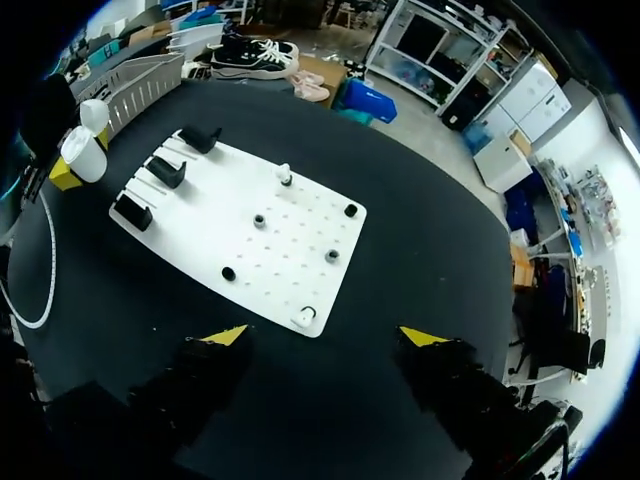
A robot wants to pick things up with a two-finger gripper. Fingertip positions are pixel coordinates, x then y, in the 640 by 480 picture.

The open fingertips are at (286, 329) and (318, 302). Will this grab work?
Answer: Yes

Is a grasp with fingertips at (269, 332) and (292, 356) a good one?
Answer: No

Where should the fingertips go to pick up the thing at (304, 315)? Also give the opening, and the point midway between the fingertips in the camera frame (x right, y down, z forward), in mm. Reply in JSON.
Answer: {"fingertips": [[290, 303], [316, 330]], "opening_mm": 34, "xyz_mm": [-19, 59, 182]}

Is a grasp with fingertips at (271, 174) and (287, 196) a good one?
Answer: Yes

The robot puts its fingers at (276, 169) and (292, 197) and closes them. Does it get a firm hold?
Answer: Yes

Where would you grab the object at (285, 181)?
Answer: [[272, 166], [292, 202]]

